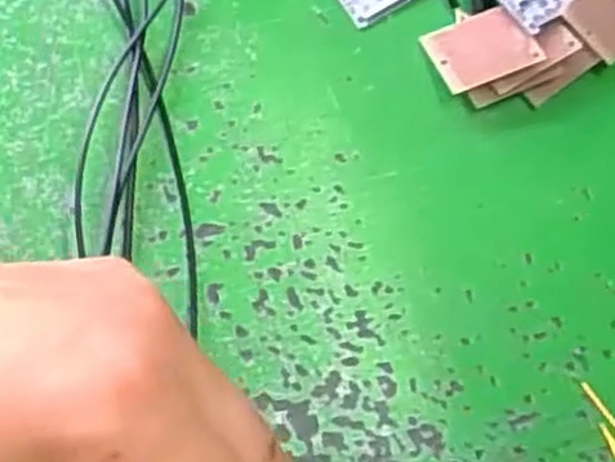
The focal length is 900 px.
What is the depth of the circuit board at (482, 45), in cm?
29.6
